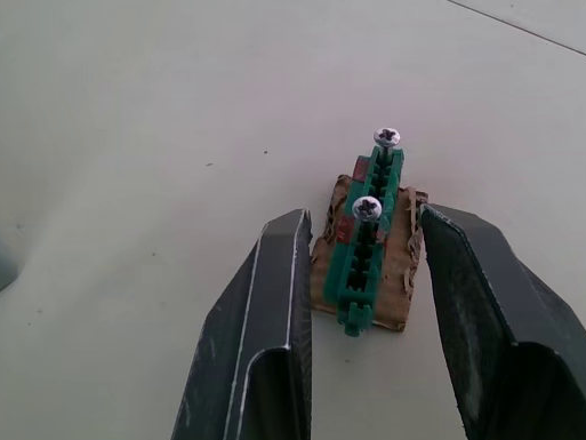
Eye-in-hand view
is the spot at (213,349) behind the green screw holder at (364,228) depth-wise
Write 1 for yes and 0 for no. 0
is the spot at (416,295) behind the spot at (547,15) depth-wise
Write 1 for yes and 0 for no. 0
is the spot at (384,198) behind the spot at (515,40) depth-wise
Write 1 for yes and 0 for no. 0
